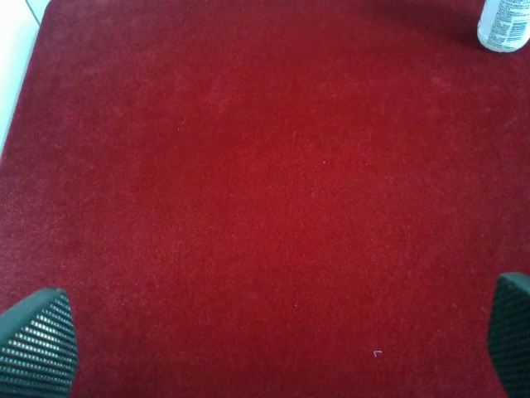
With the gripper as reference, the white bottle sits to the right.
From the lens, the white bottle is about 468 millimeters away.
